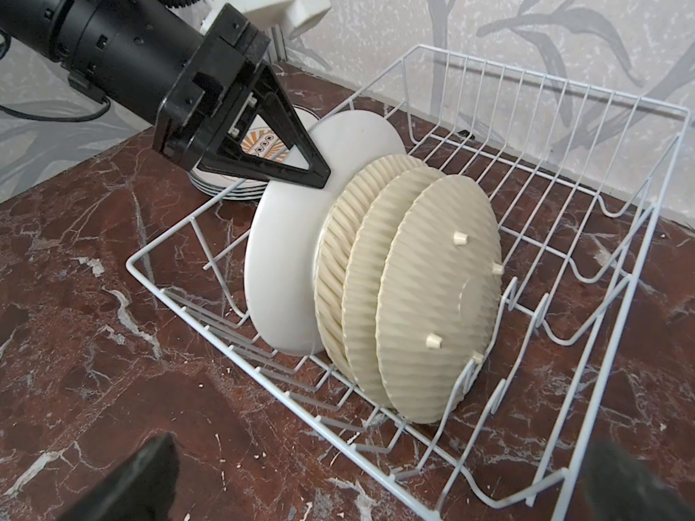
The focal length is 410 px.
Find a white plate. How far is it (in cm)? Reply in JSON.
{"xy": [354, 138], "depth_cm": 31.0}
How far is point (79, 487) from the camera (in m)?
0.325
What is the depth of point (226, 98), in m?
0.230
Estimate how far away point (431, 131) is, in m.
0.628
